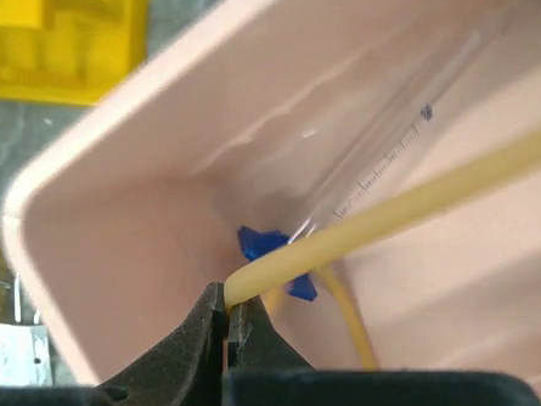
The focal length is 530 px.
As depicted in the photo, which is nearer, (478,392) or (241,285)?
(478,392)

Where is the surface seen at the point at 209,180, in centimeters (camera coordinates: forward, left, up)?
(31.7, 3.7, 1.3)

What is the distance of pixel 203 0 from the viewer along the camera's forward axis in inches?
12.92

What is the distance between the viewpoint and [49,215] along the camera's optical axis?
21.4 centimetres

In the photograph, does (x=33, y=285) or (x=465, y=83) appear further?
(x=465, y=83)

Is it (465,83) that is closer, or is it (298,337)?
(465,83)

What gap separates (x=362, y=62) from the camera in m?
0.29

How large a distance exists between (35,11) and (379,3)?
0.534 feet

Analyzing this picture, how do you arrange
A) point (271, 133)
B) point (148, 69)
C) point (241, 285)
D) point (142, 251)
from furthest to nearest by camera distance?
point (271, 133) > point (142, 251) > point (148, 69) > point (241, 285)

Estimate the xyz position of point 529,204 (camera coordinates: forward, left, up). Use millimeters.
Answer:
(284, -137, -1)

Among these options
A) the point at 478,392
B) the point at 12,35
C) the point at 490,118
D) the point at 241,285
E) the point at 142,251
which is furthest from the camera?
the point at 12,35

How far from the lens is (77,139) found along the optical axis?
194 millimetres

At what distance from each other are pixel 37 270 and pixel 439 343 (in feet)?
0.73

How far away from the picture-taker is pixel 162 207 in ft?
0.92

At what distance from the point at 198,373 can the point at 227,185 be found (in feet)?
0.79

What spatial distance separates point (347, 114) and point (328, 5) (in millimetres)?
114

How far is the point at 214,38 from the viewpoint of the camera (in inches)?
6.87

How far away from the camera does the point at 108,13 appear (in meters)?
0.32

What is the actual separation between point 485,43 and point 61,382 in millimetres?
371

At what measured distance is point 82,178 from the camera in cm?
21.6

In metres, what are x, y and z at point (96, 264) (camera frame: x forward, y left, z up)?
(0.229, 0.077, -0.027)

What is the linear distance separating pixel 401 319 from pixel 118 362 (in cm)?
17.0

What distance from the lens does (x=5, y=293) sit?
1.278 feet
